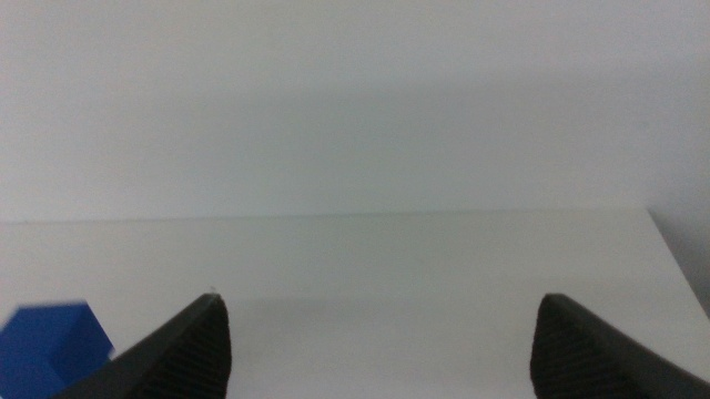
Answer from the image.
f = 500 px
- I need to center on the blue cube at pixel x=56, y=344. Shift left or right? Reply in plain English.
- Relative to the end effector, the blue cube at pixel x=56, y=344 falls on the left.
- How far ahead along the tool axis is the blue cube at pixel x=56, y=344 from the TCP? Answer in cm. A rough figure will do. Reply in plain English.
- The approach depth from the fingertips to the blue cube at pixel x=56, y=344 is about 17 cm.
